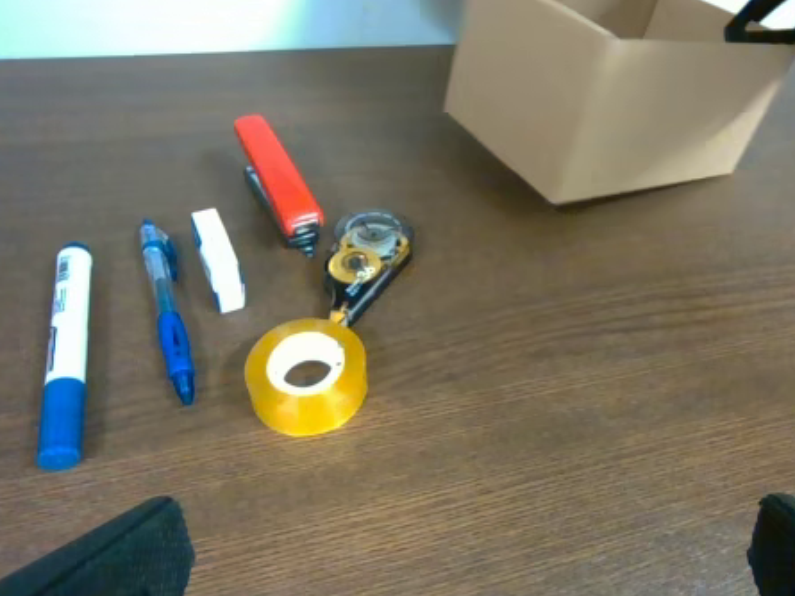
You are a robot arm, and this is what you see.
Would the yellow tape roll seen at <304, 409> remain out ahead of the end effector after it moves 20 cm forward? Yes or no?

No.

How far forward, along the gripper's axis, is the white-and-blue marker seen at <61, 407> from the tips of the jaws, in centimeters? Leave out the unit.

13.0

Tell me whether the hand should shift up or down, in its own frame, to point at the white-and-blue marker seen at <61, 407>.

down

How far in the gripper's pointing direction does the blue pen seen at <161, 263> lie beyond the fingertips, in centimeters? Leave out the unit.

22.4

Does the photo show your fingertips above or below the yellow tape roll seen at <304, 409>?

Below.

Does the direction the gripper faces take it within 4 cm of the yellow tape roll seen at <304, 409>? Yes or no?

No.

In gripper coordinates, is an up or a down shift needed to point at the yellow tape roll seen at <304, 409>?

down

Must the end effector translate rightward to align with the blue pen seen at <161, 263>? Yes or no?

No.

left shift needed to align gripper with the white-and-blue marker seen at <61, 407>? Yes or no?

Yes.

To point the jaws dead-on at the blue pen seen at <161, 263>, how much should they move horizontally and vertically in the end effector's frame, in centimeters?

17.1 to the left / 3.8 down

